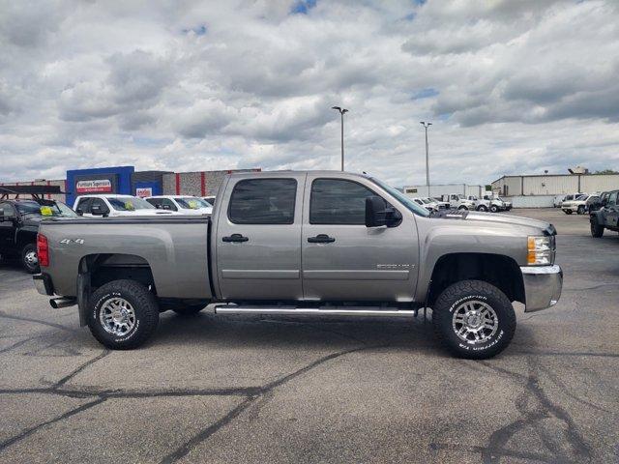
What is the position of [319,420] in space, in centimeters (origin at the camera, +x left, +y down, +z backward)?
(-7, 133, -373)

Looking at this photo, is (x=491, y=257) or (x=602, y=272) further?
(x=602, y=272)

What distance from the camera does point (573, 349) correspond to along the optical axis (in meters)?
5.35

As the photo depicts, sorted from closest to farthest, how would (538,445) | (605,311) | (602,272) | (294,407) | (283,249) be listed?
1. (538,445)
2. (294,407)
3. (283,249)
4. (605,311)
5. (602,272)

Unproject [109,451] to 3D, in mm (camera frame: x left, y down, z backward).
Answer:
(1247, 1374, -3303)

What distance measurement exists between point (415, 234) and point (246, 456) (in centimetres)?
271

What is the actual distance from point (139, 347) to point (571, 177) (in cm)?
7487

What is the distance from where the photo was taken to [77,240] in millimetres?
5598

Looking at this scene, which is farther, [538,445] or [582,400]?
[582,400]

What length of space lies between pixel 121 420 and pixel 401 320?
12.6 feet

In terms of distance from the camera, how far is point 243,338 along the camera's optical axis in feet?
19.5

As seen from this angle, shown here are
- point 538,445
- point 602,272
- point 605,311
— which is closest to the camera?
point 538,445

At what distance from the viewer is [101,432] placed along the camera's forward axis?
3.57 meters

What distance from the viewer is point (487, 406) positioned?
3930 mm

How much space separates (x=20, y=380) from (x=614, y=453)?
4.63 m

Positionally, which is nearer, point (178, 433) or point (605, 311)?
point (178, 433)

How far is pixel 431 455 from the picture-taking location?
3.21 metres

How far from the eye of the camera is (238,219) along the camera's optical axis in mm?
5422

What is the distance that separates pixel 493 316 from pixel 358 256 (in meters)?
1.39

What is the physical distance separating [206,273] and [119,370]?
48.1 inches

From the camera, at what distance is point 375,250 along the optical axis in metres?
5.12

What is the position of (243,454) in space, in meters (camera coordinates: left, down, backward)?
(0.41, 1.37, -3.24)

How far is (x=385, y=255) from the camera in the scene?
5.11 metres
